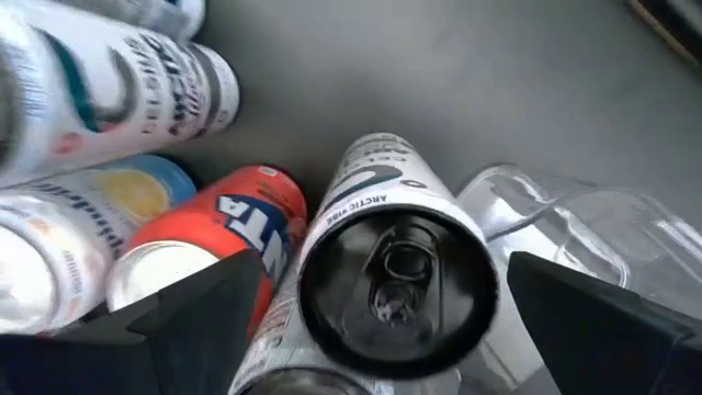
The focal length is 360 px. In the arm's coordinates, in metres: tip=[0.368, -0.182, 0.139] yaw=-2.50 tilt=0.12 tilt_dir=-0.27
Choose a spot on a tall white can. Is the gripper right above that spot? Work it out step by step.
Tall white can: pixel (383, 273)
Going straight down, the gripper lands at: (384, 259)
Offset right in the image ≈ 0.000 m
Offset up in the image ≈ 0.000 m
Image right, in the arm's axes = (cos(yaw), sin(yaw)) = (cos(-2.50), sin(-2.50)) = (-0.801, -0.598)
Image up, in the arm's axes = (-sin(yaw), cos(yaw)) = (0.598, -0.801)
Move = offset right * image right + offset up * image up = 0.000 * (-0.801, -0.598) + 0.000 * (0.598, -0.801) = (0.000, 0.000) m
Target = tip + move = (0.368, -0.182) + (0.000, 0.000) = (0.368, -0.182) m
Distance to move = sqrt(0.000^2 + 0.000^2) = 0.000 m
Lined up (within 0.02 m)? 0.000 < 0.02, so yes
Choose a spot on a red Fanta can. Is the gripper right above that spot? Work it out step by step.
Red Fanta can: pixel (237, 224)
Going straight down, the gripper lands at: (384, 259)
Offset right in the image ≈ -0.064 m
Offset up in the image ≈ -0.006 m (measured in the arm's xy plane; from this camera angle, the point appears above the landing spot)
Image right, in the arm's axes = (cos(yaw), sin(yaw)) = (cos(-2.50), sin(-2.50)) = (-0.801, -0.598)
Image up, in the arm's axes = (-sin(yaw), cos(yaw)) = (0.598, -0.801)
Move = offset right * image right + offset up * image up = -0.064 * (-0.801, -0.598) + (-0.006) * (0.598, -0.801) = (0.048, 0.043) m
Target = tip + move = (0.368, -0.182) + (0.048, 0.043) = (0.416, -0.139) m
Distance to move = sqrt(0.048^2 + 0.043^2) = 0.064 m
Lined up (within 0.02 m)? 0.064 >= 0.02, so no
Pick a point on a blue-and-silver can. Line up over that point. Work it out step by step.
Blue-and-silver can: pixel (104, 203)
Going straight down, the gripper lands at: (384, 259)
Offset right in the image ≈ -0.132 m
Offset up in the image ≈ 0.000 m
Image right, in the arm's axes = (cos(yaw), sin(yaw)) = (cos(-2.50), sin(-2.50)) = (-0.801, -0.598)
Image up, in the arm's axes = (-sin(yaw), cos(yaw)) = (0.598, -0.801)
Move = offset right * image right + offset up * image up = -0.132 * (-0.801, -0.598) + 0.000 * (0.598, -0.801) = (0.106, 0.079) m
Target = tip + move = (0.368, -0.182) + (0.106, 0.079) = (0.474, -0.103) m
Distance to move = sqrt(0.106^2 + 0.079^2) = 0.132 m
Lined up already (within 0.02 m)? 0.132 >= 0.02, so no
